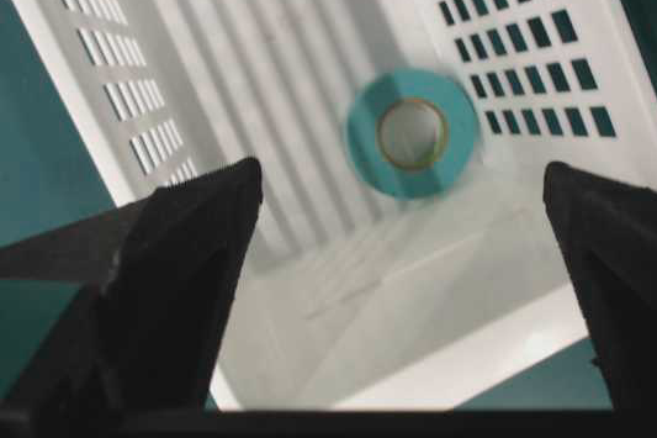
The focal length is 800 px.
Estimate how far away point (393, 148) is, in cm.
33.1
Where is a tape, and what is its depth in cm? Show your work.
Position in the image: (409, 133)
Edge pixels: (388, 193), (432, 73)
Apparent size = sqrt((432 - 388)**2 + (193 - 73)**2) = 128 px
Actual size ~ 5.3 cm
Depth = focal length * actual size / apparent size = 800 * 5.3 / 128 = 33.1 cm
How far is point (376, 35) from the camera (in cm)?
32.7
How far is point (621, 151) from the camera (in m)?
0.25
